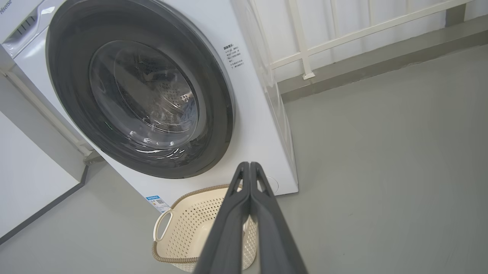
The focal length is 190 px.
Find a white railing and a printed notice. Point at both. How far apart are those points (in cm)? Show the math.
White railing: at (412, 15), depth ~ 90.3 cm
Printed notice: at (154, 200), depth ~ 71.5 cm
Offset in the image plane ~ 148.0 cm
Depth offset = 90.3 - 71.5 = 18.8 cm
Distance = sqrt(offset in the image plane**2 + depth offset**2) = sqrt(148.0**2 + 18.8**2) = 149.2 cm
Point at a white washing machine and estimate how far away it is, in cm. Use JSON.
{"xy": [148, 69], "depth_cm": 43.1}
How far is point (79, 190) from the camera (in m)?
1.351
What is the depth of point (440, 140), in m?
0.538
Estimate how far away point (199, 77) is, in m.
0.374
